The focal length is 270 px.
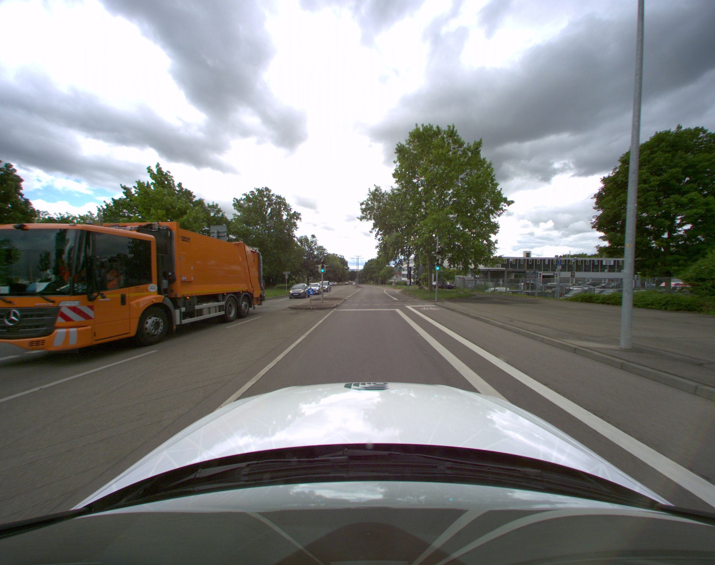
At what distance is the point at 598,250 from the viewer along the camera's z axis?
18.1 m

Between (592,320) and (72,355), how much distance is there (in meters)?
14.2

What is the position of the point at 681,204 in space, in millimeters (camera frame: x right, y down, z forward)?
(16272, -3864, 13663)

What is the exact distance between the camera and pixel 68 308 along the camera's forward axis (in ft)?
16.9

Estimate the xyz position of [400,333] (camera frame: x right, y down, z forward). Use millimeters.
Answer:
(1122, 1520, 7881)

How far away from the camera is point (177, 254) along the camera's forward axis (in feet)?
25.5

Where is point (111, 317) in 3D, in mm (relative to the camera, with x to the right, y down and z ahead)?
(-5467, 789, 5814)

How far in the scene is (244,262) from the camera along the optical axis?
39.8 feet

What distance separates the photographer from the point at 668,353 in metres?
4.92

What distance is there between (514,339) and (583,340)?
135cm

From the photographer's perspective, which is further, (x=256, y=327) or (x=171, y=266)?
(x=256, y=327)

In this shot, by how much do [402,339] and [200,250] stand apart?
7.22 m

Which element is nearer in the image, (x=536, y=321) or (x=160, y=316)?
(x=160, y=316)

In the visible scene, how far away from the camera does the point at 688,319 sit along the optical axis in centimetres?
967

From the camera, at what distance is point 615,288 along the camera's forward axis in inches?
665

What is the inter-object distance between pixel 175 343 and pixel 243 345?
2008 mm

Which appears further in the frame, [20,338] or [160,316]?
[160,316]

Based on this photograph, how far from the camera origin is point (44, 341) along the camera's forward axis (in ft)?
16.7

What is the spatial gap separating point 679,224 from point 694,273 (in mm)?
4378

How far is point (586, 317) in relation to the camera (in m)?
9.95

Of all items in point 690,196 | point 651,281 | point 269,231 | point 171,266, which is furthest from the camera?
point 269,231

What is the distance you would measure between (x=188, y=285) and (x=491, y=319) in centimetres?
1012

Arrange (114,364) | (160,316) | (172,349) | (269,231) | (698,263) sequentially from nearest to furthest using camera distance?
(114,364) < (172,349) < (160,316) < (698,263) < (269,231)
